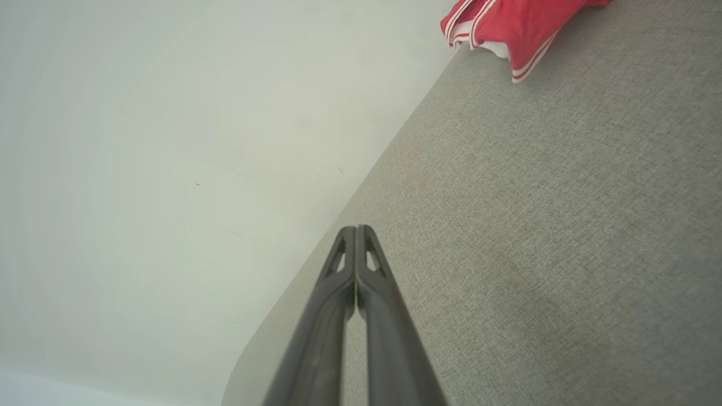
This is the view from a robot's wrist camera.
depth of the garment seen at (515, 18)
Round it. Approx. 20 cm
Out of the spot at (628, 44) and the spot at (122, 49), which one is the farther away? The spot at (122, 49)
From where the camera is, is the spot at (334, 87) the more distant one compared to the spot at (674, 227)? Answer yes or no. Yes
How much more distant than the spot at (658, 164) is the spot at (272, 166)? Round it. Approx. 48 cm
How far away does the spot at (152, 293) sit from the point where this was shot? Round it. Approx. 73 cm
